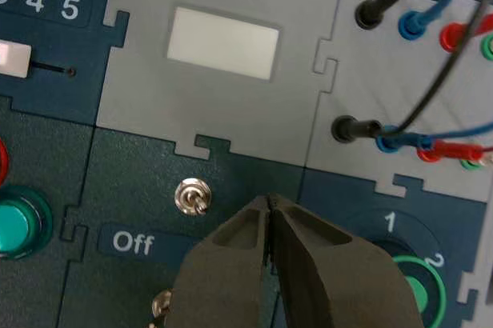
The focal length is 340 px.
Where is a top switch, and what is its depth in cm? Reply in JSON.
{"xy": [194, 196], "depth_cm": 16.0}
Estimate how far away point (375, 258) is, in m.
0.08
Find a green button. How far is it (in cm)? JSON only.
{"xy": [10, 223], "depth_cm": 14.5}
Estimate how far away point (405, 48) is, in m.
0.17
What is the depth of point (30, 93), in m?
0.15
